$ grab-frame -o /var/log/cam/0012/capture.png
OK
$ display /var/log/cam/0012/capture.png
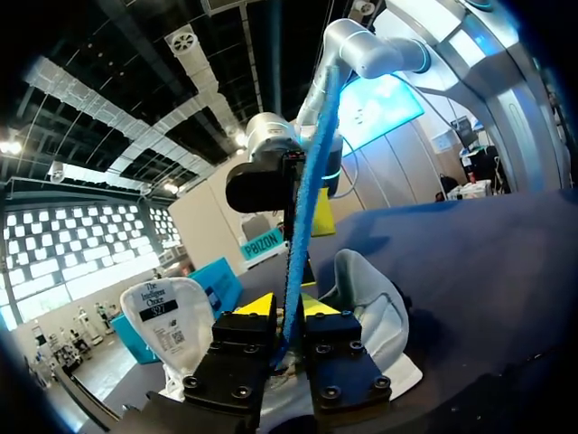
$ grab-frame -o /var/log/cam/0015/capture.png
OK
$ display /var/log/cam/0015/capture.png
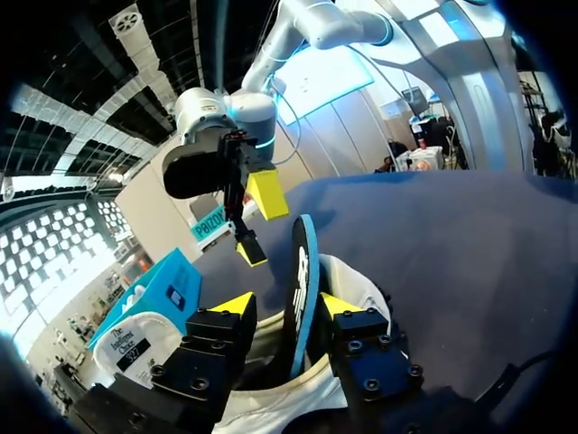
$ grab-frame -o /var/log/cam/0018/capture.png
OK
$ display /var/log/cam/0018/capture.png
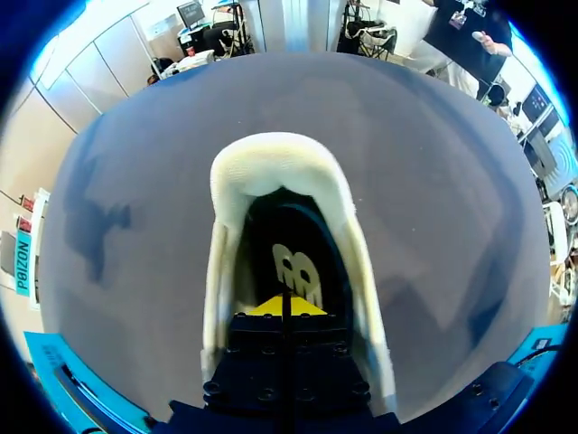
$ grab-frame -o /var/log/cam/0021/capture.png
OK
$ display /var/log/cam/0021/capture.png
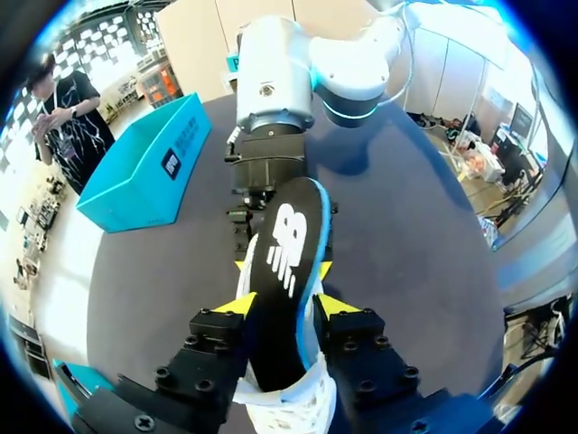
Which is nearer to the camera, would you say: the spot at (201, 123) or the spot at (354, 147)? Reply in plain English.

Pretty sure it's the spot at (354, 147).

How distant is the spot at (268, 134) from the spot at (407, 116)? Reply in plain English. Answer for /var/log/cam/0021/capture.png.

It comes to 1.8 ft.

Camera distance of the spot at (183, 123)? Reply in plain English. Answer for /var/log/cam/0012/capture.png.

16.1 ft, roughly.

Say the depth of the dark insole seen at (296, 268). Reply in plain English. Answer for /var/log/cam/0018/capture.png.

It's 0.3 ft away.

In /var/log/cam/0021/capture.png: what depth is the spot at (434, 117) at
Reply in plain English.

Depth: 5.3 ft.

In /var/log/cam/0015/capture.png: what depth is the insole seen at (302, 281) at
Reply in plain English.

Approximately 0.3 ft.

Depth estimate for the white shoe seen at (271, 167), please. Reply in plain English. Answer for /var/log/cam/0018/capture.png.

Looks like 0.2 ft.

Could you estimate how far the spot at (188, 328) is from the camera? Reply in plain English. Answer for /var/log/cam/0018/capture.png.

I'd estimate 0.5 ft.

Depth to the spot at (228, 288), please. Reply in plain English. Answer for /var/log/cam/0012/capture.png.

Looks like 1.7 ft.

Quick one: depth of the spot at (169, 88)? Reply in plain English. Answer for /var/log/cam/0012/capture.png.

11.6 ft from the camera.

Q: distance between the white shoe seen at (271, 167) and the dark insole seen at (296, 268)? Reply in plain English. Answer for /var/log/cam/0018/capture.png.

Roughly 0.2 ft.

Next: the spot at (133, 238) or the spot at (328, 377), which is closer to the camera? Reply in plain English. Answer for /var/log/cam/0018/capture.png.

I'd say the spot at (328, 377).

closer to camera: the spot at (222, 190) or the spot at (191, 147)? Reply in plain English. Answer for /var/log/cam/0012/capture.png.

The spot at (222, 190), I think.

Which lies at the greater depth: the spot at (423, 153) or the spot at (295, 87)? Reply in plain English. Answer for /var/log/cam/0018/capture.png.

The more distant is the spot at (295, 87).

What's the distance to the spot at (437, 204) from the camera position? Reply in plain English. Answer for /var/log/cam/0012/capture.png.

About 1.3 ft.

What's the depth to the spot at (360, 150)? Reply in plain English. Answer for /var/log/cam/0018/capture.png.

0.6 ft from the camera.

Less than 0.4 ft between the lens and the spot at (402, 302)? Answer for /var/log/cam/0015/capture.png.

No

